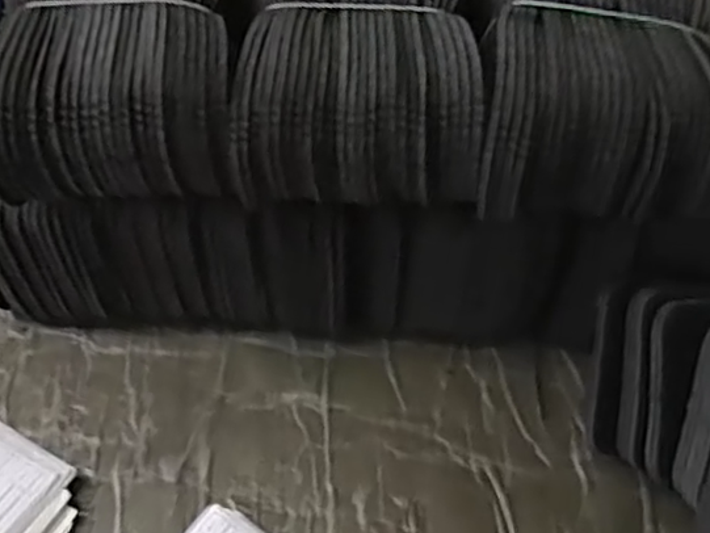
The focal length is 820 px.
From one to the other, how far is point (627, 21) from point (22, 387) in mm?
369

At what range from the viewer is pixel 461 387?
0.47 meters

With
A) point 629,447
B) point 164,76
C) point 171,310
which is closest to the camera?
point 164,76

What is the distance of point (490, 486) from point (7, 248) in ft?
0.93

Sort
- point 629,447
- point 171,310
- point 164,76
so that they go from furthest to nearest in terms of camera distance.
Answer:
point 171,310
point 629,447
point 164,76

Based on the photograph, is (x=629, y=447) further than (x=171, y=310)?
No

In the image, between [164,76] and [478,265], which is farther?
[478,265]

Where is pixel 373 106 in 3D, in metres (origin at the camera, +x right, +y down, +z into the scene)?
(0.008, -0.071, 0.366)

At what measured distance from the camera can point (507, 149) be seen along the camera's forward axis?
1.187ft

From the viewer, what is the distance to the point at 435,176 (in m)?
0.38

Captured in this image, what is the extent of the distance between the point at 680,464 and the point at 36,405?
33.8 centimetres

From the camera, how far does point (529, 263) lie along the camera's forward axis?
43.7 cm

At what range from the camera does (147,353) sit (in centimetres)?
47.3

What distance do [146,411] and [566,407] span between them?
23.2cm

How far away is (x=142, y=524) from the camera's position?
413mm

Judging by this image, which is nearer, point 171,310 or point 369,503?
point 369,503

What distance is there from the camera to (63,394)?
456 mm

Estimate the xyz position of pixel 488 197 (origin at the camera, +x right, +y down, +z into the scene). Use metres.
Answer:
(0.061, -0.031, 0.377)

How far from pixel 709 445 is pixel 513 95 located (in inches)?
7.42

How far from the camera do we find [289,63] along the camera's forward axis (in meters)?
0.37

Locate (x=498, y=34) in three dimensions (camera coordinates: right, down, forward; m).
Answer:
(0.066, -0.107, 0.382)

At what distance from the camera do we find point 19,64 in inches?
14.21

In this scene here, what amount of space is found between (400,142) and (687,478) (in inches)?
8.41
